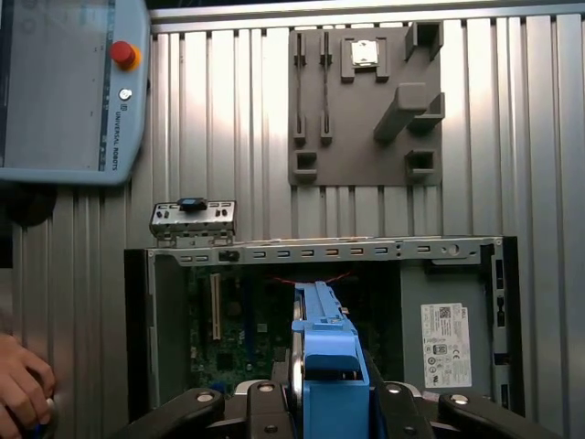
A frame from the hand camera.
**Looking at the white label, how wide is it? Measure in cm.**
The white label: about 4.3cm.

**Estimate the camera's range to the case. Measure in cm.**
32.7cm or so.

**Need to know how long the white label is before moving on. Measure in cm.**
Roughly 7.7cm at its longest.

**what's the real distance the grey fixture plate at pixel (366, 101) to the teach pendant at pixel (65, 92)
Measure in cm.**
Somewhere around 41.5cm.

